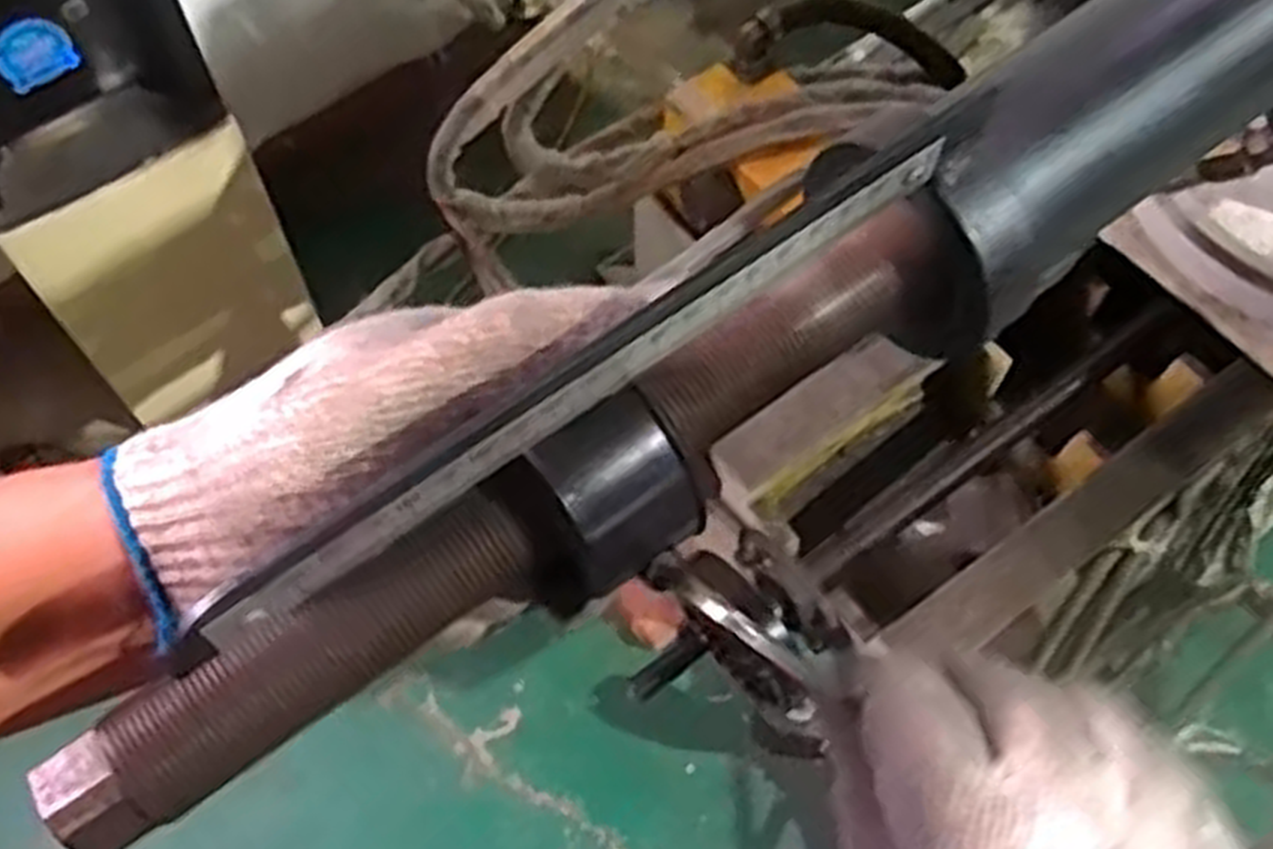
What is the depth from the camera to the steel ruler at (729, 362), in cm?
26.1
